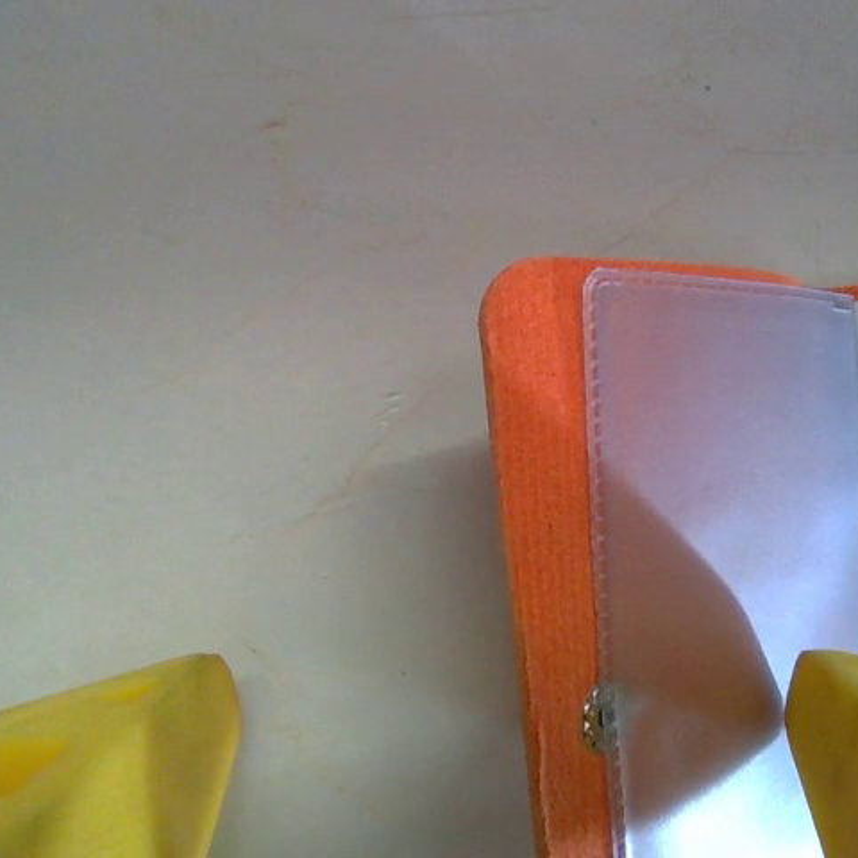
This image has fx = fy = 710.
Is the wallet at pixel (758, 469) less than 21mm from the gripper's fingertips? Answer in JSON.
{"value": false}
